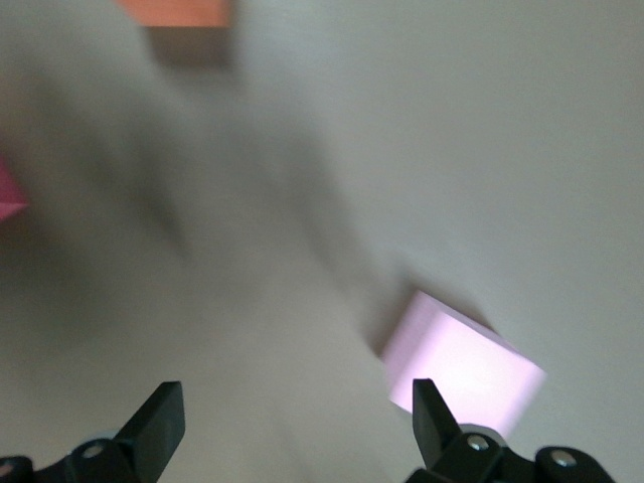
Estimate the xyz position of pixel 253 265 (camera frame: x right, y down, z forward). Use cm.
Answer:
(-5.0, 1.6, 27.5)

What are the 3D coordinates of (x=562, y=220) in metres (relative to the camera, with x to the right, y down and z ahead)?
(0.162, -0.015, 0.262)

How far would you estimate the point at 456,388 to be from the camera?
0.215m

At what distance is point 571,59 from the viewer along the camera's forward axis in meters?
0.255

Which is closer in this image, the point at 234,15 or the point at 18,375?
the point at 234,15

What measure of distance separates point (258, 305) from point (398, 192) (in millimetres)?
126

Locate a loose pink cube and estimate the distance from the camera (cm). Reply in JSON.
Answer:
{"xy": [463, 366], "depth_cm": 21.4}

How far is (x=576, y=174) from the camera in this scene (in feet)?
0.851

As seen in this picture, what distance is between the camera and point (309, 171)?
26.9 centimetres

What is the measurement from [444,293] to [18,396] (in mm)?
325

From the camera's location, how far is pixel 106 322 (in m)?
0.284

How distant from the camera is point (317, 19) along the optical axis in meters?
0.262

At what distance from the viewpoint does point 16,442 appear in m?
0.295

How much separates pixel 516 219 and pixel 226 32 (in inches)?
9.29

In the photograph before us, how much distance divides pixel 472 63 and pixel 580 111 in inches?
3.07

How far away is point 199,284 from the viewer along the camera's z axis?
27.8 centimetres
